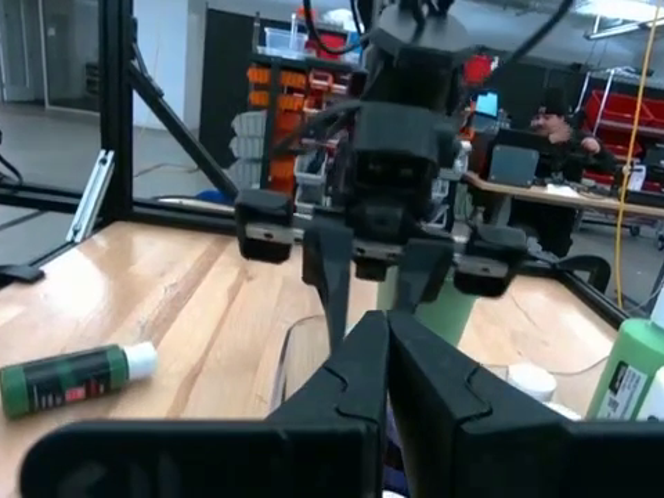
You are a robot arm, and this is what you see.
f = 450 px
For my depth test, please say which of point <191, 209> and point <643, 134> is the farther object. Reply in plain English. That's point <643, 134>.
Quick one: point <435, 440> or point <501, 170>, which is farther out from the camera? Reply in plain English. Point <501, 170>.
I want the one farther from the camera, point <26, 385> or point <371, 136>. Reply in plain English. It's point <26, 385>.
